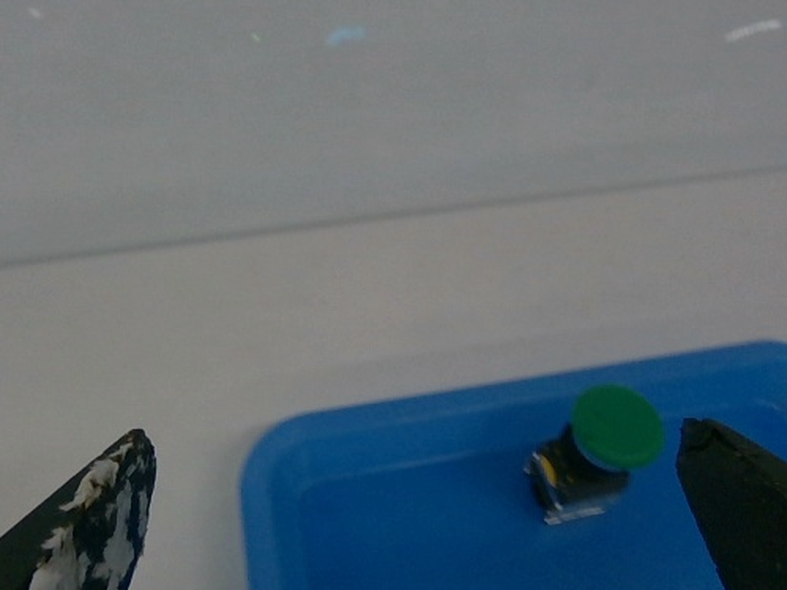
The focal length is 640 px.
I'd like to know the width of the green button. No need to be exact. About 4 cm.
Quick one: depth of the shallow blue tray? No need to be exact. Depth: 29 cm.
